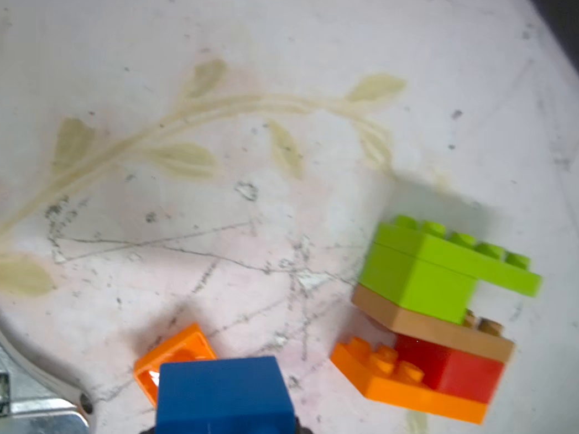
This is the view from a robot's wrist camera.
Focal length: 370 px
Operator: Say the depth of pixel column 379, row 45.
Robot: About 17.1 cm
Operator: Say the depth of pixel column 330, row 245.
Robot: About 17.6 cm
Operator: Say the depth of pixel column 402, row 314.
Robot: About 15.6 cm
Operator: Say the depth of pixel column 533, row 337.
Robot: About 23.1 cm
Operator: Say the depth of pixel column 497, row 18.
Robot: About 19.1 cm
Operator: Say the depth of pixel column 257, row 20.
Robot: About 15.1 cm
